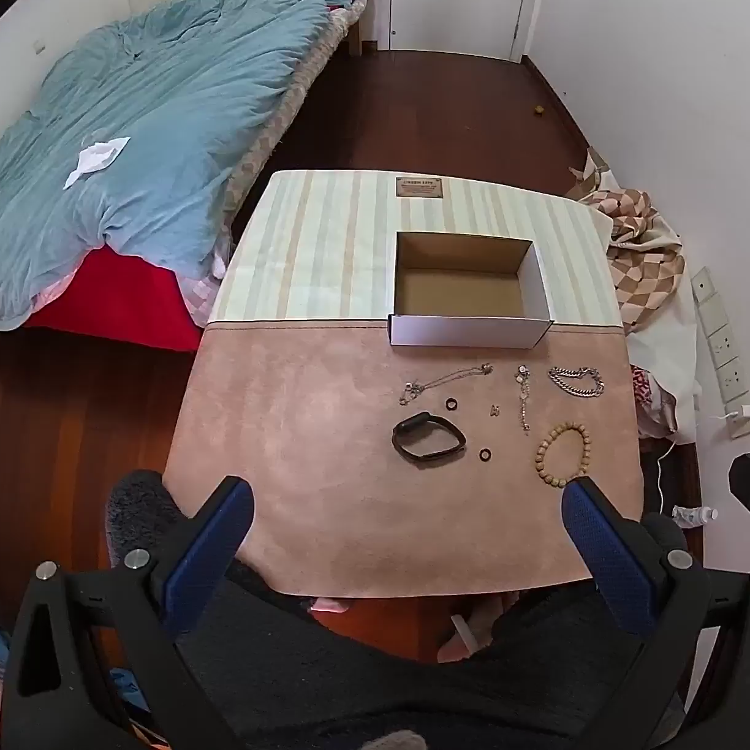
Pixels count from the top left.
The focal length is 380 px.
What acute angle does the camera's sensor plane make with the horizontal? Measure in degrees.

22°.

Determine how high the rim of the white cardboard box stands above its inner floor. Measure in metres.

0.067 metres.

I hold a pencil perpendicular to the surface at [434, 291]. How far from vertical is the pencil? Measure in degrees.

2°.

